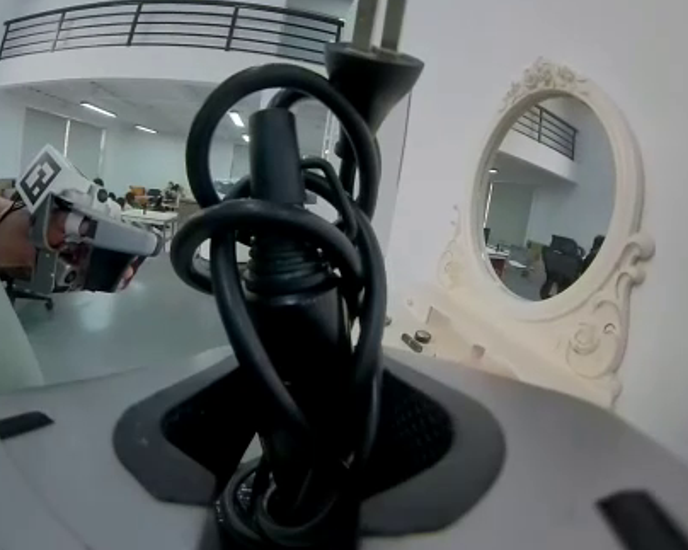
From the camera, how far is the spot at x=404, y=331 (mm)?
~834 millimeters
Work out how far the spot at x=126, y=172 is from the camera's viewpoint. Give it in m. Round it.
~4.14 meters
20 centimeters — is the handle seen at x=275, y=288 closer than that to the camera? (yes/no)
yes
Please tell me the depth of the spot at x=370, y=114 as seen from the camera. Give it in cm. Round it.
~8 centimeters
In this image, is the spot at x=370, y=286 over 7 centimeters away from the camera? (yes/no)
yes
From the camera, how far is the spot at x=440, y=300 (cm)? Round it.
~92 centimeters
